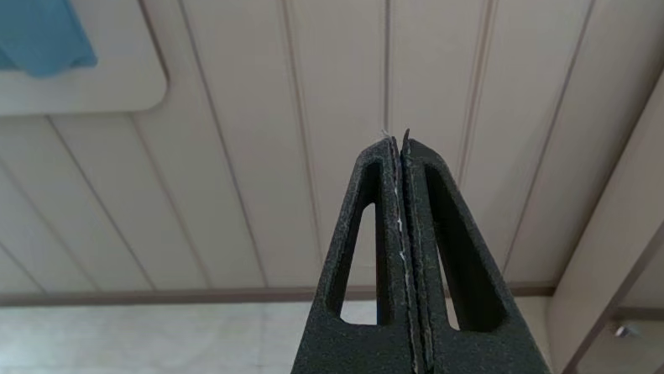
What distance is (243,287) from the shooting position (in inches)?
45.77

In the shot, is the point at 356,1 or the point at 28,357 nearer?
the point at 356,1

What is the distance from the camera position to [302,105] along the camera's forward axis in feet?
2.513

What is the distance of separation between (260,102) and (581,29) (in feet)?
1.395

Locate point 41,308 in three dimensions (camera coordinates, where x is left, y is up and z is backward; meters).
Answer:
(0.625, -0.262, -1.214)

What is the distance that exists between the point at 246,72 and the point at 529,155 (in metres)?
0.444

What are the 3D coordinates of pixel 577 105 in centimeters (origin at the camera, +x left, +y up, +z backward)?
(-34.5, 11.5, -75.4)

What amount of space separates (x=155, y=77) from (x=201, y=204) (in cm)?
28.8

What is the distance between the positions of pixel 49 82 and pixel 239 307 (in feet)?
2.040

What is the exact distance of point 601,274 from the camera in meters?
0.842

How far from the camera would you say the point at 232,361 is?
1.105m

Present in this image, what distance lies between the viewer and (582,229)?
3.234ft

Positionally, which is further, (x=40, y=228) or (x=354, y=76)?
(x=40, y=228)

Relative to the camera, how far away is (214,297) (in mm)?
1177

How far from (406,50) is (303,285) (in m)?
0.618

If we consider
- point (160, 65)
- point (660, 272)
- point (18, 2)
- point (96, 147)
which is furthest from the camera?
point (660, 272)

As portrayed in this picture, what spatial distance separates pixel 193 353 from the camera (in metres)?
1.122

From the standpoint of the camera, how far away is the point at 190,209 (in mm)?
956

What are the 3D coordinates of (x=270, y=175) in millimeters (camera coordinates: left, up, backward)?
(95, 20, -884)

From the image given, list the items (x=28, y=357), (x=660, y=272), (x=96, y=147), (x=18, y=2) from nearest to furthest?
(x=18, y=2) → (x=96, y=147) → (x=660, y=272) → (x=28, y=357)

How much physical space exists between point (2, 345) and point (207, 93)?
31.96 inches

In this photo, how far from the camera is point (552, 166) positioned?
85.6 cm

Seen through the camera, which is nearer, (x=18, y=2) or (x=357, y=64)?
(x=18, y=2)
